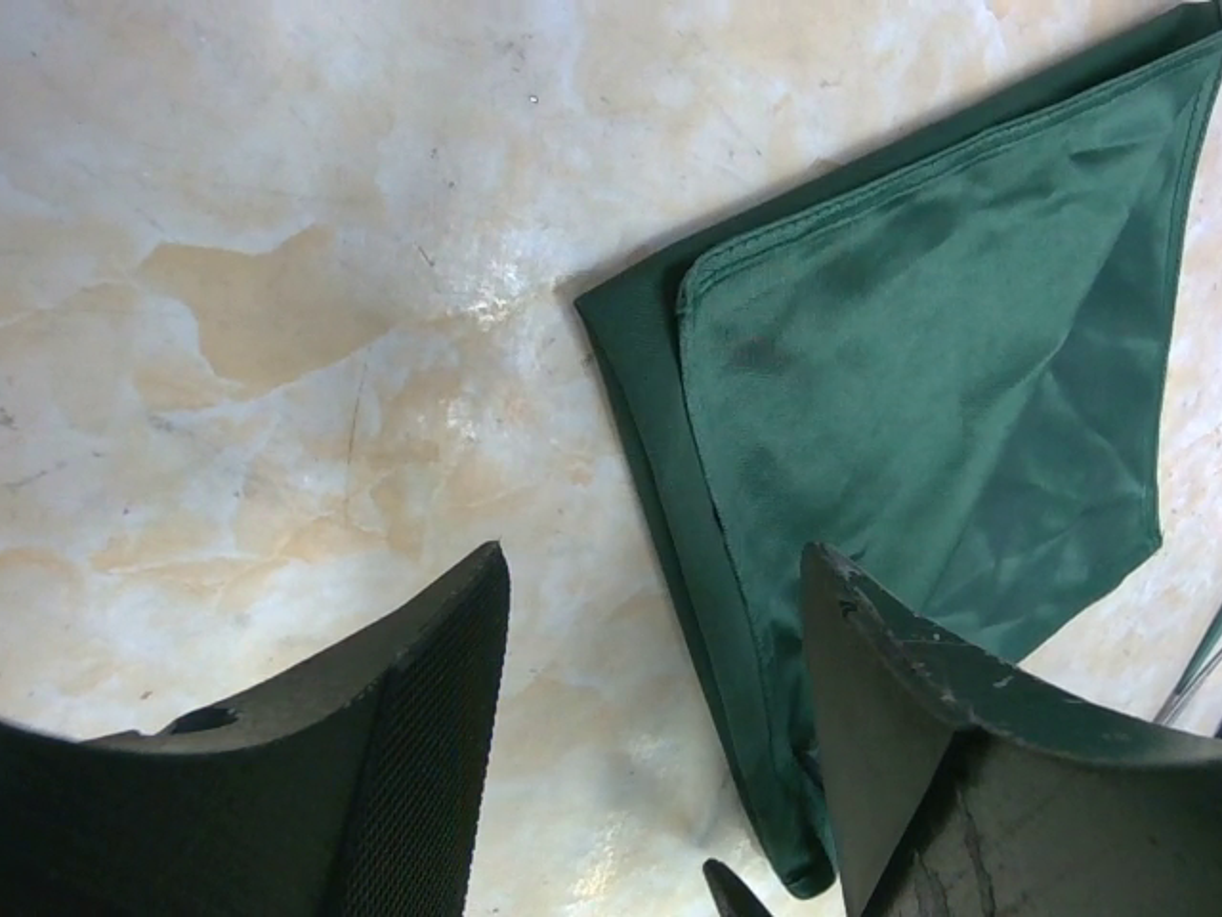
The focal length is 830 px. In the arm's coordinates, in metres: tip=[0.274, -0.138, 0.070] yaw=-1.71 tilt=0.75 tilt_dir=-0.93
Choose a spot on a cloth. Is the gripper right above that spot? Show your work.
Cloth: pixel (881, 354)
Going straight down, the gripper lands at: (519, 467)
Offset right in the picture ≈ 0.113 m
Offset up in the picture ≈ 0.014 m
Picture right, in the arm's axes = (cos(yaw), sin(yaw)) = (cos(-1.71), sin(-1.71)) = (-0.139, -0.990)
Picture up, in the arm's axes = (-sin(yaw), cos(yaw)) = (0.990, -0.139)
Move = offset right * picture right + offset up * picture up = 0.113 * (-0.139, -0.990) + 0.014 * (0.990, -0.139) = (-0.002, -0.114) m
Goal = tip + move = (0.274, -0.138) + (-0.002, -0.114) = (0.272, -0.252) m
Distance to move = sqrt((-0.002)^2 + (-0.114)^2) = 0.114 m
Lined up (within 0.02 m)? 0.114 >= 0.02, so no
